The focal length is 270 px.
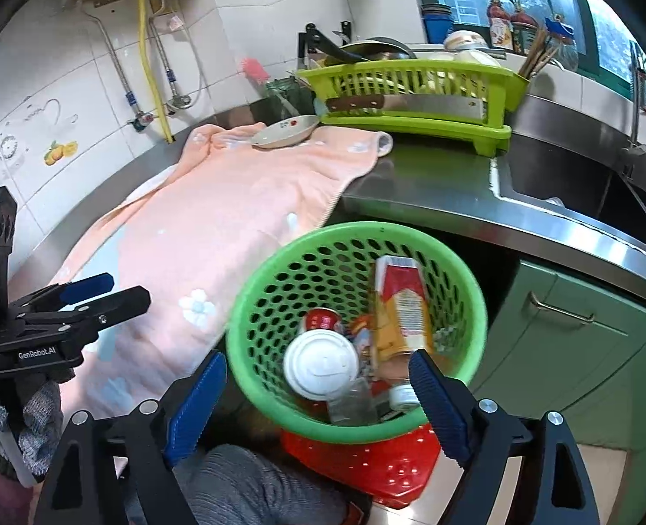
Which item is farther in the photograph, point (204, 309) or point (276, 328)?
point (276, 328)

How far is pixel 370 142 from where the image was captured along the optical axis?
43.7cm

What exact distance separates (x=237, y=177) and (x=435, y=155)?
37.7 centimetres

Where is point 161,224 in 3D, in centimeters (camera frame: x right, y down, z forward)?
(-30.1, -7.5, 43.1)

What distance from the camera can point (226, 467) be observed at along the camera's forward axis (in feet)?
0.85

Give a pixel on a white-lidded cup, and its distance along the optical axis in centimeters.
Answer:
(321, 366), 30.9 centimeters

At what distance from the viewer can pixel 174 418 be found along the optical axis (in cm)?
6.2

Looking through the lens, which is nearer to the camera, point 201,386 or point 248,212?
point 201,386

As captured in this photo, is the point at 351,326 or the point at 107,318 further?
the point at 351,326

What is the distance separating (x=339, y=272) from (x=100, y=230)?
1.923 feet

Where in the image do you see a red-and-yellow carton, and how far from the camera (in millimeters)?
[399,299], 272 millimeters

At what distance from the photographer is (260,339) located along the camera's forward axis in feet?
1.02

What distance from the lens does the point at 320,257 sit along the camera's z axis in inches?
14.71

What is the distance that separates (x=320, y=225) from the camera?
1.249ft

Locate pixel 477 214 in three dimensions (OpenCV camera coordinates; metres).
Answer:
(0.193, -0.063, 0.289)

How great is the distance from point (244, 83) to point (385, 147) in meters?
0.51

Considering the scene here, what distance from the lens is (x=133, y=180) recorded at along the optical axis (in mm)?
568

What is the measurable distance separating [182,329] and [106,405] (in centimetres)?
12.8

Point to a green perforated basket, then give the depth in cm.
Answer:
[238,316], 28.1 cm

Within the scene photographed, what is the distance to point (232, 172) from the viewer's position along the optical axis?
1.736 ft

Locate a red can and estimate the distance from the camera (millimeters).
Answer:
(323,321), 361 millimeters
